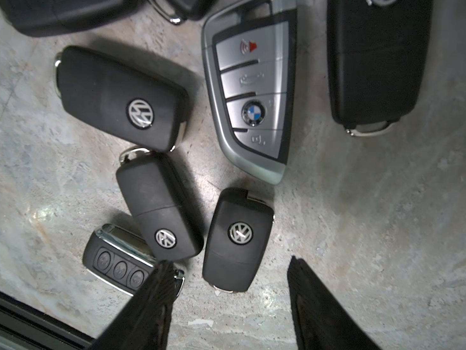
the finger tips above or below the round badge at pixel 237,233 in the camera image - below
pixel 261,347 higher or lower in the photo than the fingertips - lower
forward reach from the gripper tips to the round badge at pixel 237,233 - 32 millimetres
